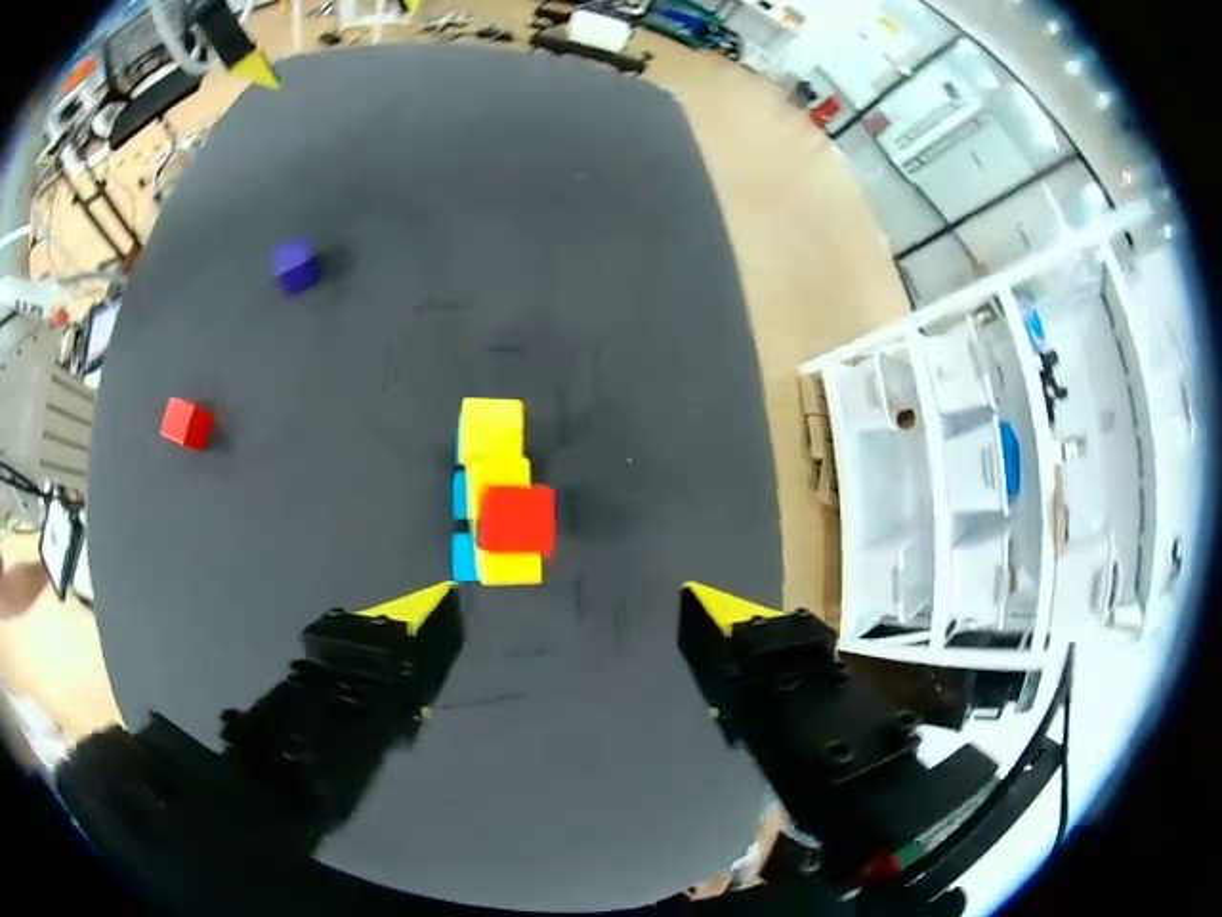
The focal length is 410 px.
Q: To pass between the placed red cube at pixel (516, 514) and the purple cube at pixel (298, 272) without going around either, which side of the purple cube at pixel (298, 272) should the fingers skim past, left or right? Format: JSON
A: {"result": "right"}
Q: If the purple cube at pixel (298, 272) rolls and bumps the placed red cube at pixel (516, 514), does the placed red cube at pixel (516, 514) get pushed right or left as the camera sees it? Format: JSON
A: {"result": "right"}
